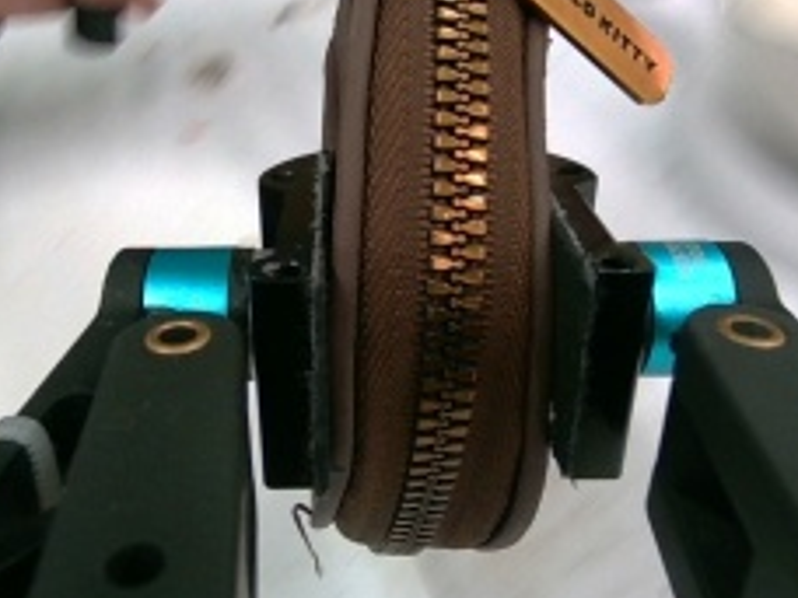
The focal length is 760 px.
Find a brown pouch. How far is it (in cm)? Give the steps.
Position in the image: (435, 120)
Endpoints: (334, 193), (548, 198)
Apparent size = sqrt((548 - 334)**2 + (198 - 193)**2) = 214 px
True size ~ 2.6 cm
Depth = focal length * true size / apparent size = 760 * 2.6 / 214 = 9.2 cm
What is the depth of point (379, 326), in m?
0.090
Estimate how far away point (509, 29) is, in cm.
9.4
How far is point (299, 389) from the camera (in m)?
0.089
